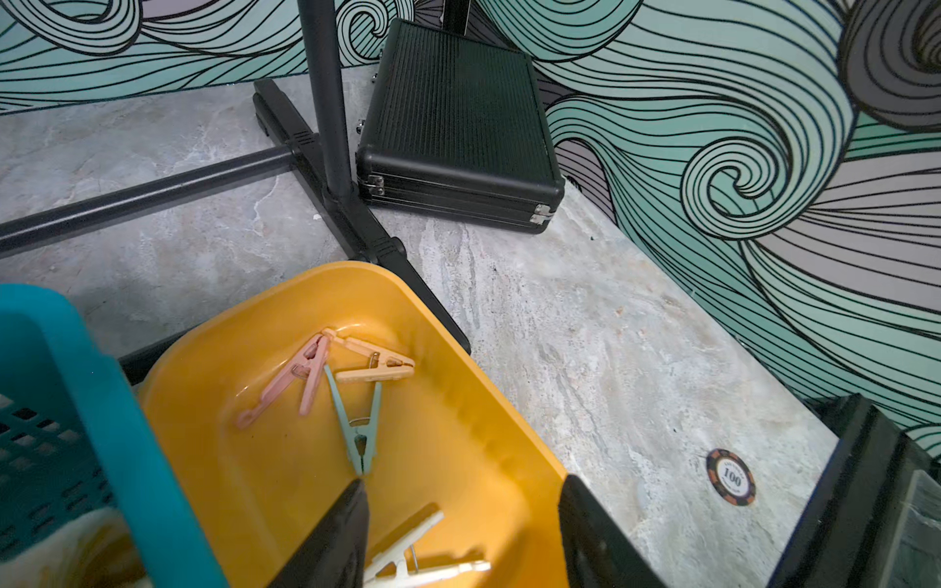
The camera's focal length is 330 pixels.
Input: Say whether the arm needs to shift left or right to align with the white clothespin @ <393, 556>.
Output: Hmm, left.
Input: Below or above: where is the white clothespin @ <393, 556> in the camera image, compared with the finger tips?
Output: In the camera image, the white clothespin @ <393, 556> is below the finger tips.
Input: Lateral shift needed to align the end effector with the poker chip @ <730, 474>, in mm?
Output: About 224 millimetres to the right.
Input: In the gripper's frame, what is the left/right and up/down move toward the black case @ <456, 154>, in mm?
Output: The alignment correction needed for the black case @ <456, 154> in the gripper's frame is 8 millimetres to the left and 61 millimetres up.
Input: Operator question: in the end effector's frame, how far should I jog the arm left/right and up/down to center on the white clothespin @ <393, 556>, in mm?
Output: It's 43 millimetres to the left and 130 millimetres down.
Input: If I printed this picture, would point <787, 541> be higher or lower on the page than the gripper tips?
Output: In the picture, point <787, 541> appears lower than the gripper tips.
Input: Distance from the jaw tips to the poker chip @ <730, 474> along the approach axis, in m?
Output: I'd say 0.122 metres.
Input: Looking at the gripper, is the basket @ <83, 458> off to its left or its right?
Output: It's left for the basket @ <83, 458>.
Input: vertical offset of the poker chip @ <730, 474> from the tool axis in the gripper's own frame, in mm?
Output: The up/down move of the end effector in its own frame that lines it up with the poker chip @ <730, 474> is 159 millimetres down.
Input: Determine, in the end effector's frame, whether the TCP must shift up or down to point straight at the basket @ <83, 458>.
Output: In the end effector's frame, pointing straight at the basket @ <83, 458> requires the gripper to move down.
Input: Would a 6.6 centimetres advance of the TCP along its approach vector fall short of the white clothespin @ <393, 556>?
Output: no
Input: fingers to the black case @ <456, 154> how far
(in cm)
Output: That's about 29.8 centimetres.
